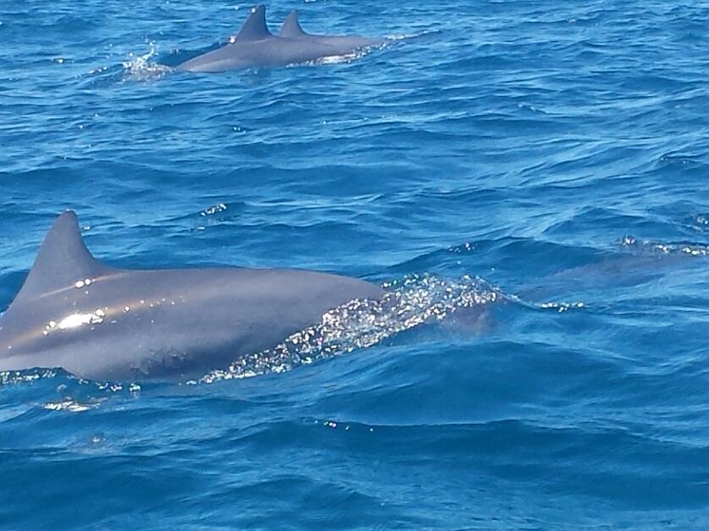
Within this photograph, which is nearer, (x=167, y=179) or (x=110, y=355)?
(x=110, y=355)

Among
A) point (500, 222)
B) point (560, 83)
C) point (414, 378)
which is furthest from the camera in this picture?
point (560, 83)

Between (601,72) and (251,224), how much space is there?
37.0ft

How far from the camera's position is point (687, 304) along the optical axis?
12.2 meters

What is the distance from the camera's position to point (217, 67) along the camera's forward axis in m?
28.7

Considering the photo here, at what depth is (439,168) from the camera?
1868 cm

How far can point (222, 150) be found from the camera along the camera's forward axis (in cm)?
2069

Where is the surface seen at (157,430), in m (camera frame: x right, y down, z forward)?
(-1.21, 1.01, 9.88)

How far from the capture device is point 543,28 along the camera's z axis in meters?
33.0

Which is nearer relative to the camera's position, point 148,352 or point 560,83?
point 148,352

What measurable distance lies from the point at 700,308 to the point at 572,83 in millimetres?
13248

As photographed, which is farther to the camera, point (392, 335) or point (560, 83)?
point (560, 83)

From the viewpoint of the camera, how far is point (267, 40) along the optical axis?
95.0 feet

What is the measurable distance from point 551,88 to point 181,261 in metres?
11.0

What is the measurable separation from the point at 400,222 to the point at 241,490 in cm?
726

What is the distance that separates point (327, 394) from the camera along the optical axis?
404 inches

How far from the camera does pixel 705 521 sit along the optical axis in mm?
7949

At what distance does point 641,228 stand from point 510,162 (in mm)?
4187

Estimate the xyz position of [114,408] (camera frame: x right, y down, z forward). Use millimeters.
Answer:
(-1542, 918, 10358)

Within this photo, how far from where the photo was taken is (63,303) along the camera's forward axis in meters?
11.4

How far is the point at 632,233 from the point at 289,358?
15.9 ft

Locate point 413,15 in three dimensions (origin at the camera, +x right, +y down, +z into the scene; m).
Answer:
(1.34, -5.72, 36.88)

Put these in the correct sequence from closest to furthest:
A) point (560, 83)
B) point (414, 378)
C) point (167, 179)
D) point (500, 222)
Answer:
point (414, 378), point (500, 222), point (167, 179), point (560, 83)
